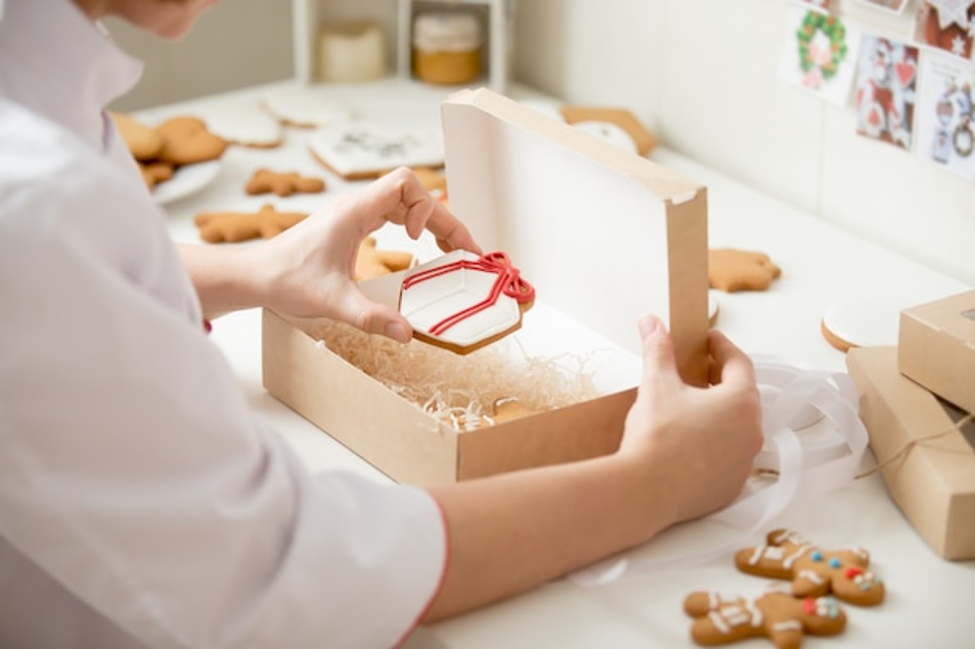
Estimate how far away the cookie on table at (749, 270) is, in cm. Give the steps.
Opposite edges: (708, 270), (781, 270)
Real size: about 7.4 cm
Size in the image = 781 - 708 = 73 px
Focal length: about 1370 px
Depth = focal length * real size / size in the image = 1370 * 7.4 / 73 = 138.9 cm
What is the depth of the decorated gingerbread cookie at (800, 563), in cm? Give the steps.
Opposite edges: (736, 552), (884, 591)
Real size: about 10.5 cm
Size in the image = sqrt((884 - 736)^2 + (591 - 552)^2) = 153 px
Depth = focal length * real size / size in the image = 1370 * 10.5 / 153 = 94.0 cm
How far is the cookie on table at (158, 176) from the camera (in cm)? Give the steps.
Opposite edges: (139, 167), (174, 167)
Real size: about 4.1 cm
Size in the image = 174 - 139 = 35 px
Depth = focal length * real size / size in the image = 1370 * 4.1 / 35 = 160.5 cm
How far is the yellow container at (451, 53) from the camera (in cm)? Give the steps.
Opposite edges: (447, 13), (447, 84)
Real size: about 10.2 cm
Size in the image = 84 - 13 = 71 px
Depth = focal length * real size / size in the image = 1370 * 10.2 / 71 = 196.8 cm
